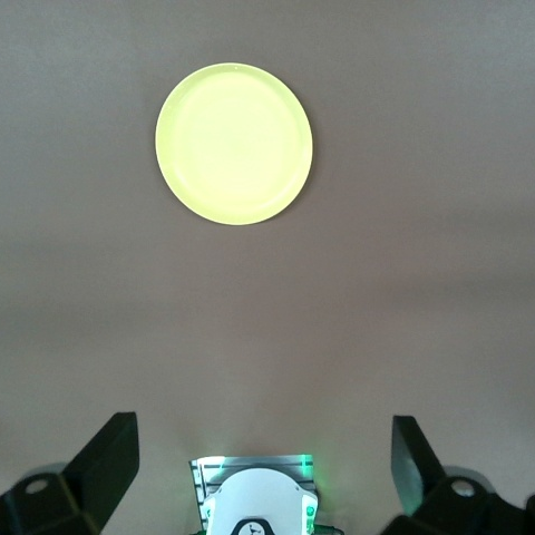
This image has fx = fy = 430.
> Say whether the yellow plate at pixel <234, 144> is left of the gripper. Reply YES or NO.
YES
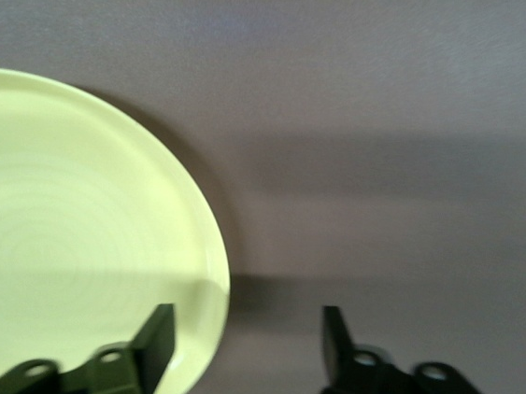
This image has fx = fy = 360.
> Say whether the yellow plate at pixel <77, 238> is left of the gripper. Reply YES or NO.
YES
